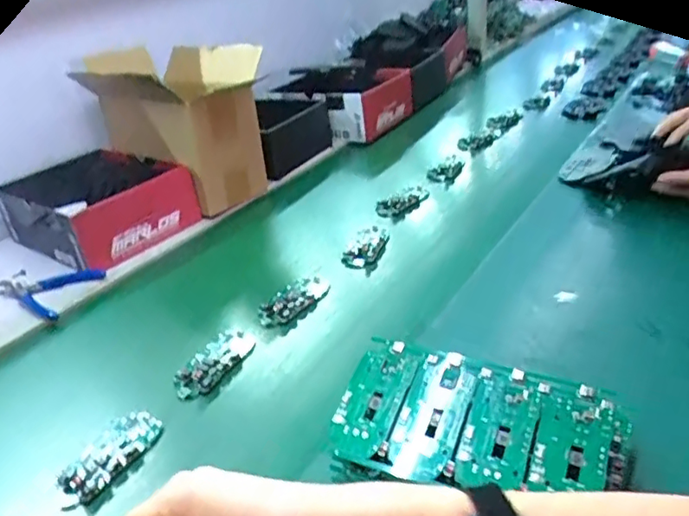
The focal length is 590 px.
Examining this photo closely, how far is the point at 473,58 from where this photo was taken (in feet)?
4.299

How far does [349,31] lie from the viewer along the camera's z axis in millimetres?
1316

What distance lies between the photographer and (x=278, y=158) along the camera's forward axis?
1.008 m

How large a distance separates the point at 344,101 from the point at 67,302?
0.563 m

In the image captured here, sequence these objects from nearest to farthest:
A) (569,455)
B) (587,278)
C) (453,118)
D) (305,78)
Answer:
(569,455)
(587,278)
(305,78)
(453,118)

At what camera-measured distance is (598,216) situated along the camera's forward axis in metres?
0.783

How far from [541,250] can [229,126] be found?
462 millimetres

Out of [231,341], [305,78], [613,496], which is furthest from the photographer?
[305,78]

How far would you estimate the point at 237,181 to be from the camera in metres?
0.871

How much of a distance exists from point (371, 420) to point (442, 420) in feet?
0.175

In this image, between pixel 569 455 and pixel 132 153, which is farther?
pixel 132 153

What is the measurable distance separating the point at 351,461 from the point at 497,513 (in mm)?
148

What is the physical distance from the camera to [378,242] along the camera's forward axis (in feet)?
2.506

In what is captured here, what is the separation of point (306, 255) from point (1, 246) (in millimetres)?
442

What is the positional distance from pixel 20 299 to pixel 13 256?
0.500 ft

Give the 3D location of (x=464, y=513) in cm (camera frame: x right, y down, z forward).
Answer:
(5.9, 12.6, 28.9)

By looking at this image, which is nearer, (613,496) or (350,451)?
(613,496)

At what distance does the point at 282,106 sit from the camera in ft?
3.549

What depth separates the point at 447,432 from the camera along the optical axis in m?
0.421

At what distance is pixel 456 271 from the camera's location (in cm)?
109.5

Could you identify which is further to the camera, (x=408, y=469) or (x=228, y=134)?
(x=228, y=134)

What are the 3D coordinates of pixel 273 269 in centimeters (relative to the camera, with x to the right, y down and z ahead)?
(-10.3, 1.7, 85.5)

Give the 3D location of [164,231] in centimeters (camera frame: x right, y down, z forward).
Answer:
(-25.1, -3.7, 81.8)
